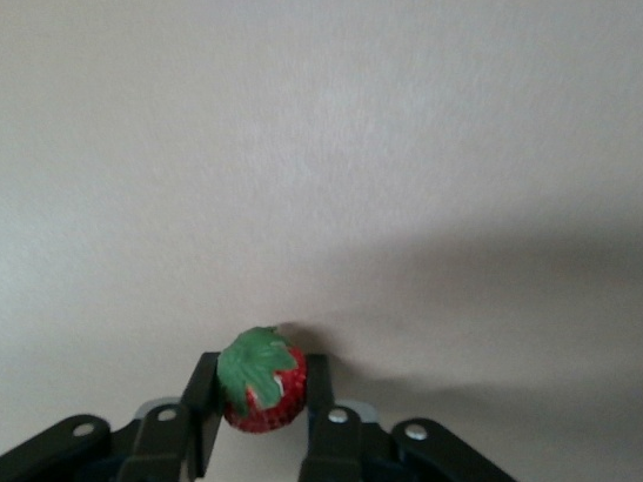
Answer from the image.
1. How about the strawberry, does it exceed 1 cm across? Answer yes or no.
yes
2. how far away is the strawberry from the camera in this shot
The camera is 13.2 cm from the strawberry.
